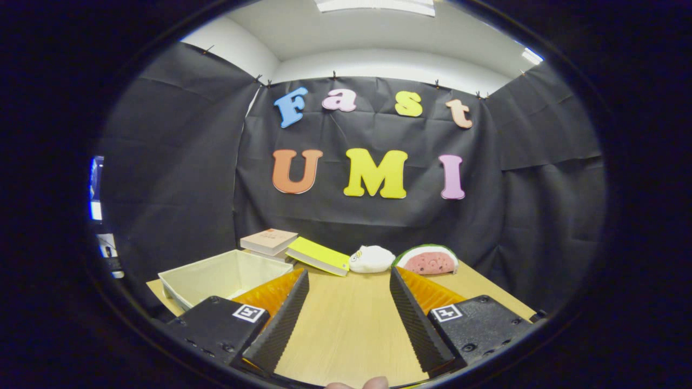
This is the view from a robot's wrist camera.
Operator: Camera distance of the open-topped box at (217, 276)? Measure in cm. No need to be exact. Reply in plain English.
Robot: The open-topped box at (217, 276) has a depth from the camera of 29 cm.
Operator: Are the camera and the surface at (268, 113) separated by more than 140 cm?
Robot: no
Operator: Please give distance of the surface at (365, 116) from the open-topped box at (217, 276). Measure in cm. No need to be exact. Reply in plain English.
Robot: From the surface at (365, 116) to the open-topped box at (217, 276) it is 116 cm.
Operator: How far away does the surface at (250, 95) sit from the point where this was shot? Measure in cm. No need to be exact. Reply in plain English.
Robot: The surface at (250, 95) appears at a camera distance of 95 cm.
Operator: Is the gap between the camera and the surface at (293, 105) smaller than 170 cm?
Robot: yes
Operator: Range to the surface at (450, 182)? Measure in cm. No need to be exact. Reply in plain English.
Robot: From the lens, the surface at (450, 182) is about 94 cm away.
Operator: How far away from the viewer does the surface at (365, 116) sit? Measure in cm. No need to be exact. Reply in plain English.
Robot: Seen from the camera, the surface at (365, 116) lies at a depth of 99 cm.
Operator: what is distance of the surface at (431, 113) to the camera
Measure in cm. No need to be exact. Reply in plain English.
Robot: From where the picture was taken, the surface at (431, 113) is about 96 cm away.
